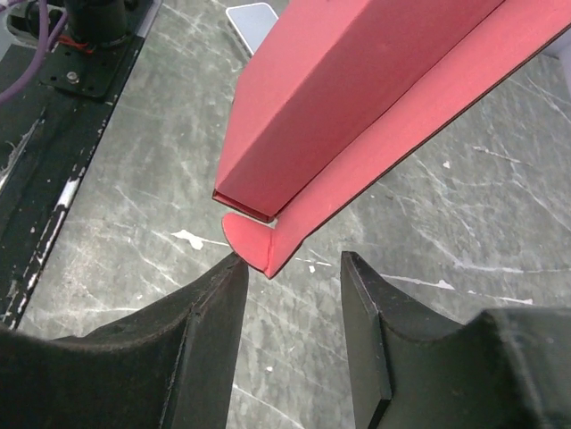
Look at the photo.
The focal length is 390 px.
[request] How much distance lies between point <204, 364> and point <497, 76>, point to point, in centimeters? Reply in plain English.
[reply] They're about 8.8 centimetres apart.
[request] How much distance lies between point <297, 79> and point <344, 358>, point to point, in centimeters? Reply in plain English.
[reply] They're about 34.3 centimetres apart.
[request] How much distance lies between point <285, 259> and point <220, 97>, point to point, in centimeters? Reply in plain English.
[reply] They're about 41.6 centimetres apart.
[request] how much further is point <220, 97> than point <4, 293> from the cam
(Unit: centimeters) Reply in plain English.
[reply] Roughly 14.2 centimetres farther from the camera.
